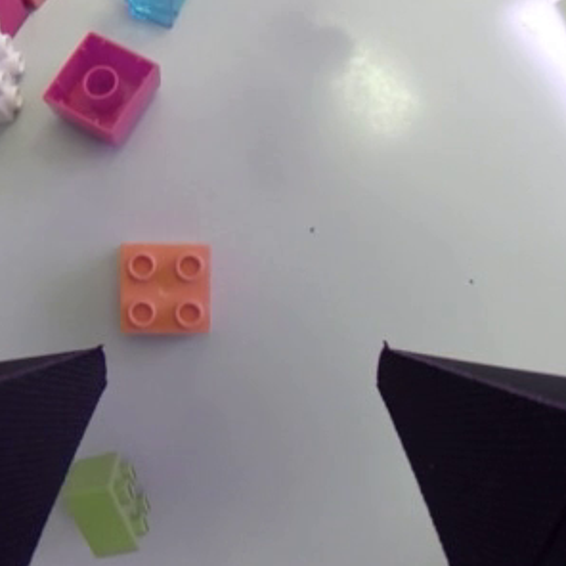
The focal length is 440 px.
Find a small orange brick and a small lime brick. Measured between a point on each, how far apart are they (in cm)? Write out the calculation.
Small orange brick: at (165, 289), depth ≈ 14.6 cm
Small lime brick: at (106, 505), depth ≈ 12.8 cm
Difference in the image plane ≈ 7.9 cm
Depth difference = 14.6 − 12.8 = 1.8 cm
Distance = √(difference in the image plane² + depth difference²) = √(7.9² + 1.8²) = 8.1 cm
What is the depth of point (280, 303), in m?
0.171
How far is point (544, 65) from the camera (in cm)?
19.6
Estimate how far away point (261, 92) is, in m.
0.172
